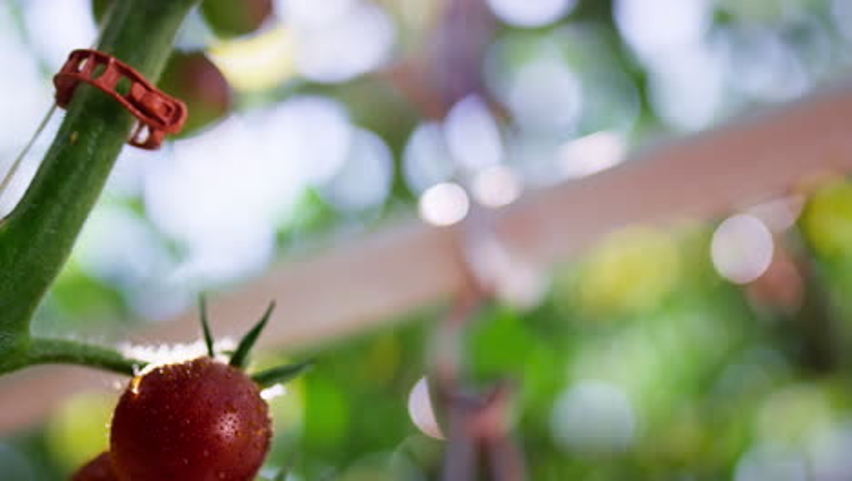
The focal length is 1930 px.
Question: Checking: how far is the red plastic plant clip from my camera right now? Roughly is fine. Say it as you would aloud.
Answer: thirty-seven centimetres

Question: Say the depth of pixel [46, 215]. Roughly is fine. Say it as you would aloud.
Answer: thirty-six centimetres

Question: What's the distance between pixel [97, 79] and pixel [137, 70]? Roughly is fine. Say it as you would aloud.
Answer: one centimetre

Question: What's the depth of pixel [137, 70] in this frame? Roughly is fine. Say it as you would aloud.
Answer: thirty-seven centimetres

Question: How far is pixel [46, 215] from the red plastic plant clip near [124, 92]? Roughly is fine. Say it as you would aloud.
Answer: three centimetres

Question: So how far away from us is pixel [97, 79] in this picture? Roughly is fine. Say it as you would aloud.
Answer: thirty-six centimetres

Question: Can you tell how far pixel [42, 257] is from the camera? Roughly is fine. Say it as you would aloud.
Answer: thirty-six centimetres

